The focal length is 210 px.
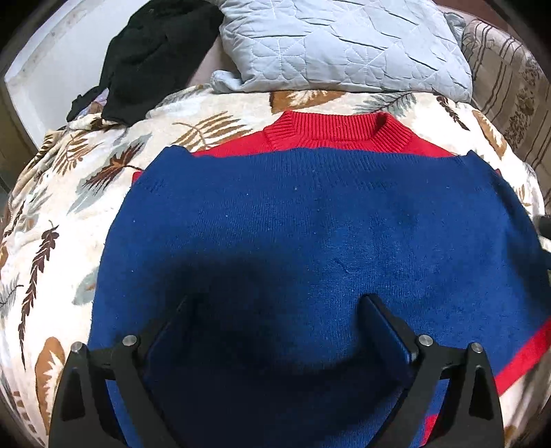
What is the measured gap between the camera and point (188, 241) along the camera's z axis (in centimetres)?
12.3

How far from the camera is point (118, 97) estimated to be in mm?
279

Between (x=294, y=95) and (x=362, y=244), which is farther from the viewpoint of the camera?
(x=294, y=95)

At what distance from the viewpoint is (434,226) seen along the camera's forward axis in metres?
0.111

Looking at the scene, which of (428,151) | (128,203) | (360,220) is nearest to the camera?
(360,220)

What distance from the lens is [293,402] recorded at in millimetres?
78

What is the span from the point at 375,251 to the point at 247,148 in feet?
0.488

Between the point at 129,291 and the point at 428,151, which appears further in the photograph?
the point at 428,151

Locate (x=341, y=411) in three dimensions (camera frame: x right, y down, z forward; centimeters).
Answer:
(3.3, 8.5, 7.2)

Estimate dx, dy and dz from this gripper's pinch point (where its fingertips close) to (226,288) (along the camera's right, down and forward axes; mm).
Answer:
(-25, -7, -21)

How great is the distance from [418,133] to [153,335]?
34.2cm

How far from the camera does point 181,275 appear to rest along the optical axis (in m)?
0.113

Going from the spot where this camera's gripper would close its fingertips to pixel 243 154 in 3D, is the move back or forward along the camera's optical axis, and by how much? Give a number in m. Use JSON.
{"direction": "forward", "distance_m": 0.057}

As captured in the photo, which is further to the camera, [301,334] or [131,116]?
[131,116]

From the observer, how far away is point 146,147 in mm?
232

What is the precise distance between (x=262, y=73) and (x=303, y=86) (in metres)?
0.067

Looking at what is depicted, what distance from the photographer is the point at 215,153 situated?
0.191 metres

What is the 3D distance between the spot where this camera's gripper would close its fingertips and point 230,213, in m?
0.056

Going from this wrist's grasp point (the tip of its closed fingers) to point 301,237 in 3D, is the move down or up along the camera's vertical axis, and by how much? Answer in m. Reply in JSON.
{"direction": "up", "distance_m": 0.034}

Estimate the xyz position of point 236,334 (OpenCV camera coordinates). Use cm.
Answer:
(-1.9, 5.0, 9.8)

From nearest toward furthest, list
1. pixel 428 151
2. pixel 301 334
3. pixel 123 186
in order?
pixel 301 334 → pixel 428 151 → pixel 123 186

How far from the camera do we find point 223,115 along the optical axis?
0.832 ft

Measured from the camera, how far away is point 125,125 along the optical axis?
289 millimetres

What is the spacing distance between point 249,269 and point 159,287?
56 millimetres

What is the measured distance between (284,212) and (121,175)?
0.220 meters

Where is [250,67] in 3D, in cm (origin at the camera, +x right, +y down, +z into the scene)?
(-3.5, -24.1, 22.9)

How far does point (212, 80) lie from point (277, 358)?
0.397 metres
